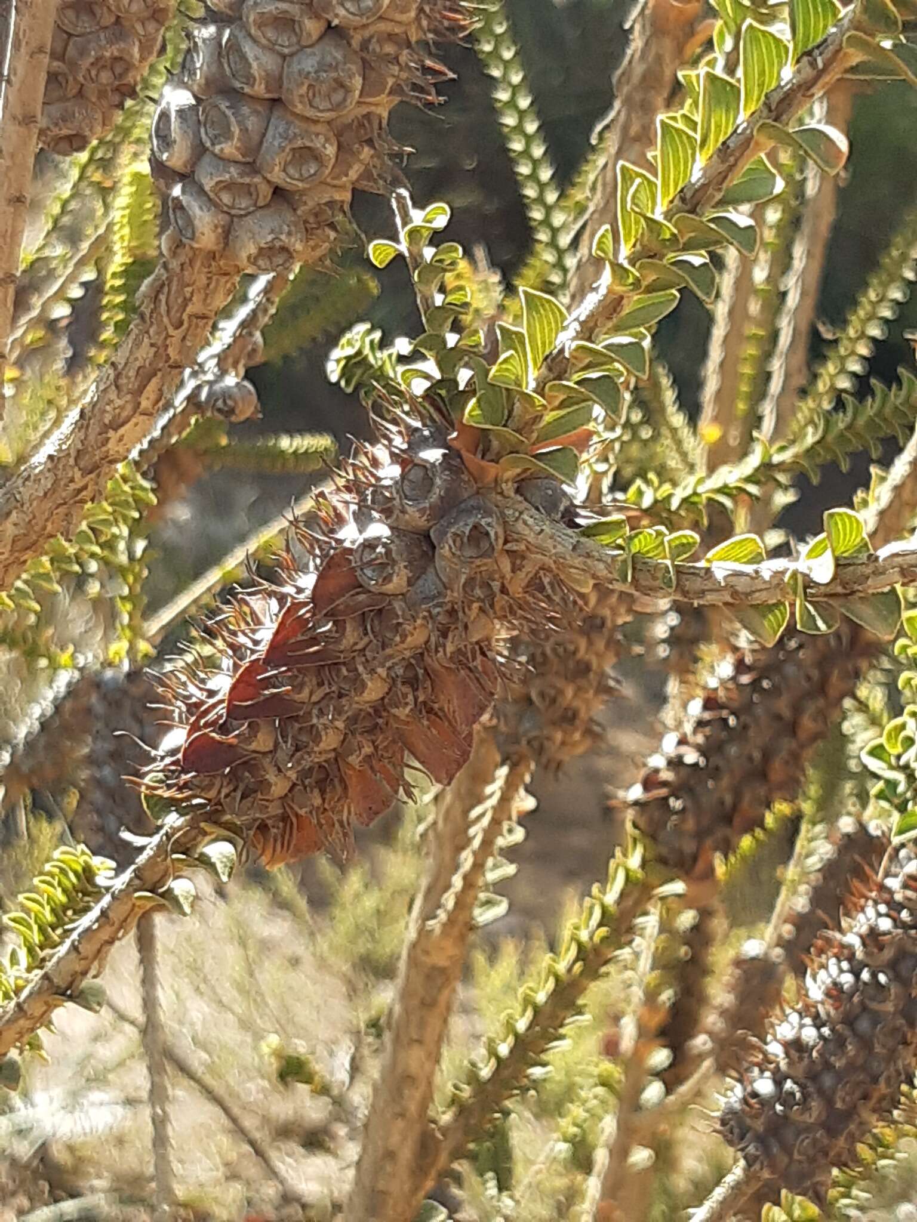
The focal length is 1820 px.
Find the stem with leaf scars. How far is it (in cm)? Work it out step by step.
Location: (714, 177)
Edge pixels: (535, 386), (857, 12)
Size in the image = sqrt((857 - 535)**2 + (386 - 12)**2) = 494 px
Physical size ~ 5.2 cm
Depth = focal length * physical size / size in the image = 1820 * 5.2 / 494 = 19.2 cm
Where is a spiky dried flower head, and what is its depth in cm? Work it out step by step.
Location: (351, 657)
Edge pixels: (226, 823), (476, 485)
Size in the image = sqrt((476 - 226)**2 + (823 - 485)**2) = 420 px
Physical size ~ 4.8 cm
Depth = focal length * physical size / size in the image = 1820 * 4.8 / 420 = 20.8 cm
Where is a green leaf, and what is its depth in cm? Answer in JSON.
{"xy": [759, 64], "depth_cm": 18.6}
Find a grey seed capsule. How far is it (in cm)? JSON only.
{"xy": [323, 79], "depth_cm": 19.5}
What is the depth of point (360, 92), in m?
0.200
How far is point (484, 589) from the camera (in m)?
0.198
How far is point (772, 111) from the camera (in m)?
0.189
